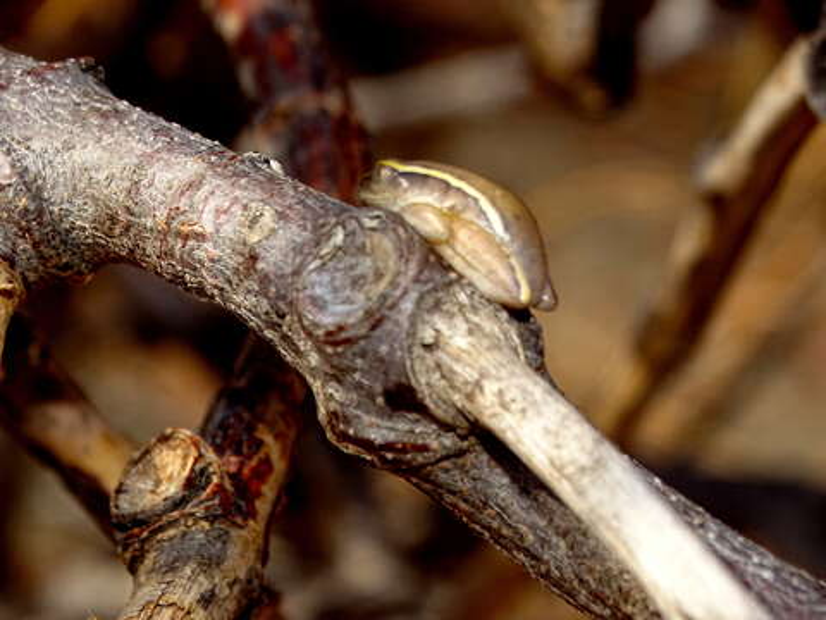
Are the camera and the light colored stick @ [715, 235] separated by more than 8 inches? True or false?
true
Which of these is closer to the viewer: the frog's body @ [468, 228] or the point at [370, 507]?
the frog's body @ [468, 228]
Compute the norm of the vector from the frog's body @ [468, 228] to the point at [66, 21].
roughly 7.2 inches
